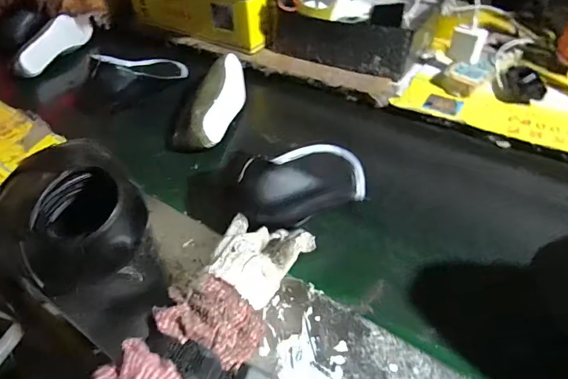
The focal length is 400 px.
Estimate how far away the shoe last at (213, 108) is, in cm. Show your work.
Edges: (239, 59), (177, 151)
True size ≈ 22.3 cm
Size in the image = √((239 − 177)² + (151 − 59)²) = 111 px
Distance from the camera = focal length × true size ÷ size in the image = 400 × 22.3 ÷ 111 = 80.4 cm
